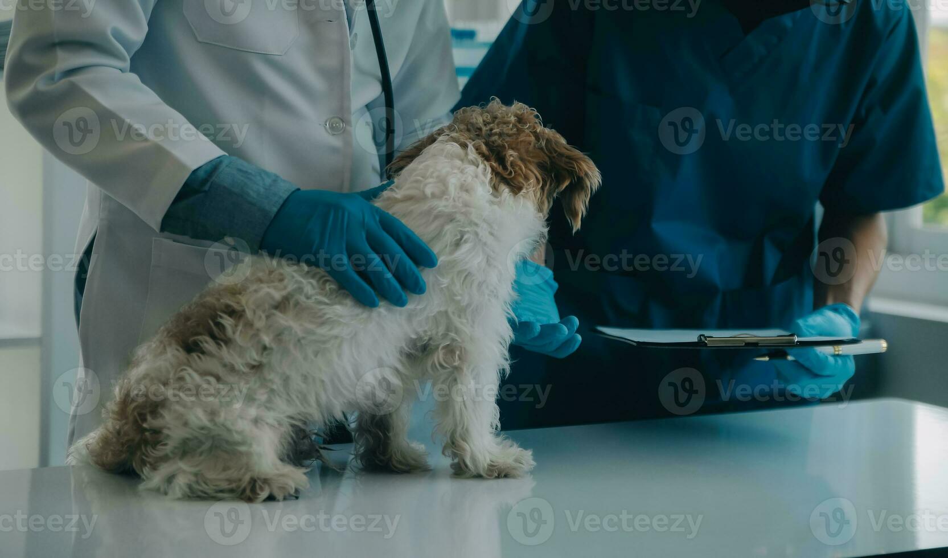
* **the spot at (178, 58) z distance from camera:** 93.9 centimetres
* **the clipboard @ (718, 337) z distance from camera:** 97.6 centimetres
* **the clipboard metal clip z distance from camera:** 97.8 centimetres
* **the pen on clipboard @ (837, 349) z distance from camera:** 101.0 centimetres
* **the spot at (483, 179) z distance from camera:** 85.7 centimetres
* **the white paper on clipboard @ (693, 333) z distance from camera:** 105.3 centimetres
